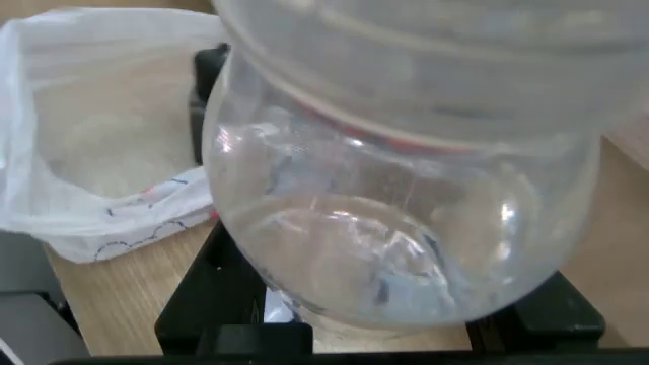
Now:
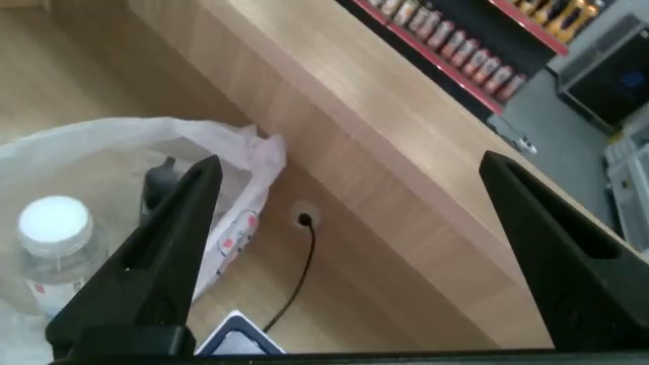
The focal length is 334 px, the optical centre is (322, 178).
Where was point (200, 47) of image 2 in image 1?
out of view
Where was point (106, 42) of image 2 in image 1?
out of view
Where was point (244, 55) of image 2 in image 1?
out of view
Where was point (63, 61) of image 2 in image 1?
out of view
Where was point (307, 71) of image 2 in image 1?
out of view
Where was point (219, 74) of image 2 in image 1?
out of view
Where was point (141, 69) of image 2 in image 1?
out of view
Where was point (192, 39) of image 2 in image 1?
out of view
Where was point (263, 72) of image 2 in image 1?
out of view
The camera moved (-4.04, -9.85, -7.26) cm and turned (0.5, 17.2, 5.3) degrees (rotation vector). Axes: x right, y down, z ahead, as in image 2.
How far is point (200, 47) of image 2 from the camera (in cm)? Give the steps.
Match in image 1: out of view, so can't triangulate
Depth by eye ≈ 53.6 cm
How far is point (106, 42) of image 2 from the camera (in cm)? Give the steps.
Match in image 1: out of view, so can't triangulate
Depth by eye ≈ 52.2 cm
